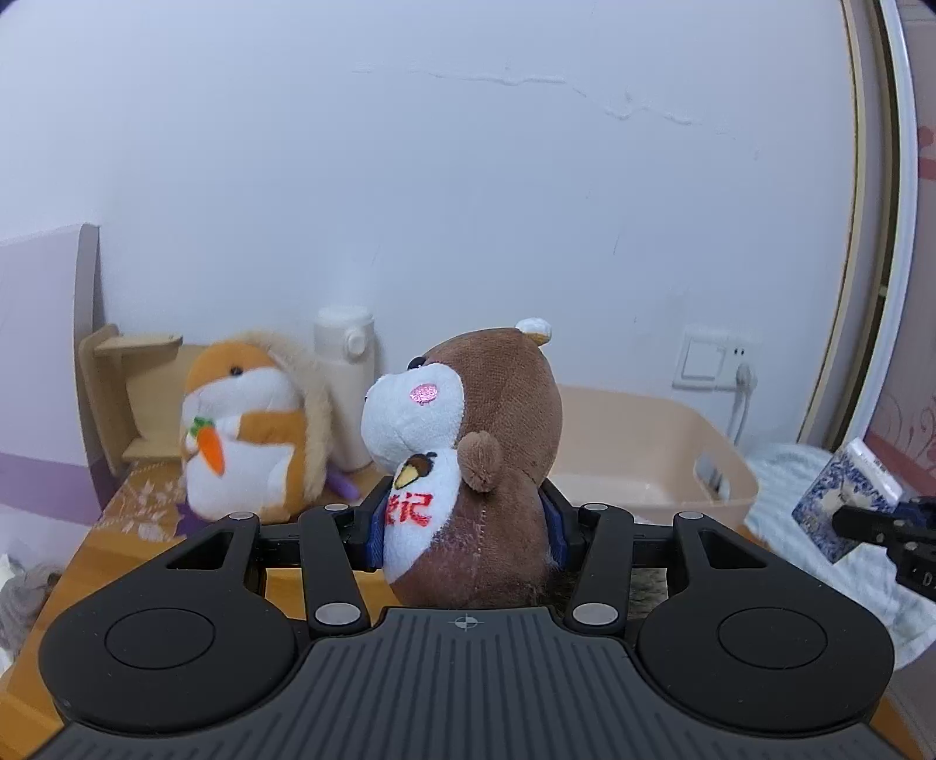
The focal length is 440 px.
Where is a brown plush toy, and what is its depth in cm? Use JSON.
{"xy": [466, 428], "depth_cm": 11.9}
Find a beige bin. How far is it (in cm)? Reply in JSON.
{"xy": [644, 455], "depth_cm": 48.9}
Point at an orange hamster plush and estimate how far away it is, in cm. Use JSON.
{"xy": [255, 407], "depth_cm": 34.6}
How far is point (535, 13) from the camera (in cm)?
37.3
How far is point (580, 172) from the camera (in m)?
0.464
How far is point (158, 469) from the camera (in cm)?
43.2
